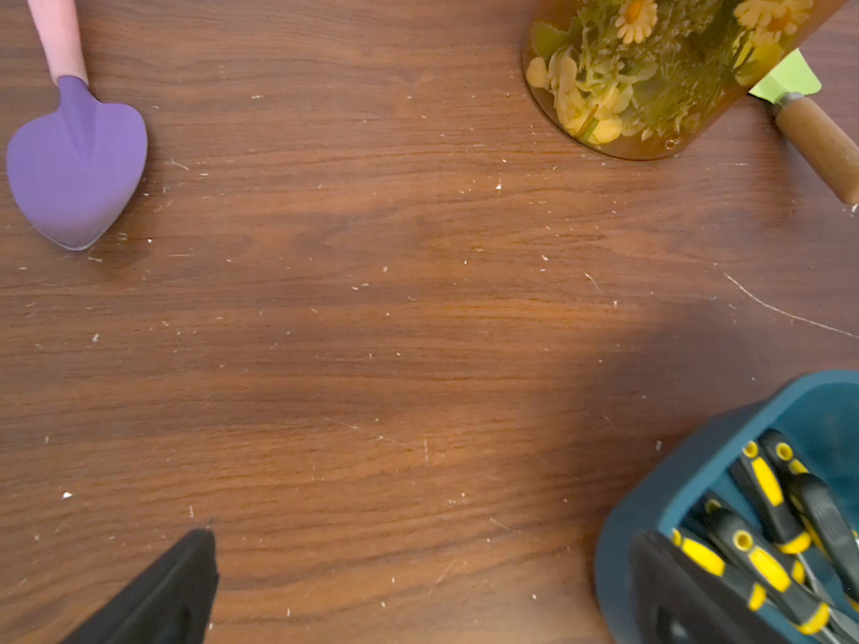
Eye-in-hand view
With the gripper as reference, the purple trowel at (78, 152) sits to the left.
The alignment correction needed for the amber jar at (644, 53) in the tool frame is 13 centimetres right and 10 centimetres up.
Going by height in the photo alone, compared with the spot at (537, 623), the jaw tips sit higher.
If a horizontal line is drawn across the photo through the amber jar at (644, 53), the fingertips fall below it.
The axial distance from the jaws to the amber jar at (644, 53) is 21 centimetres.
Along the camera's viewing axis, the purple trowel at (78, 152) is 24 centimetres out.
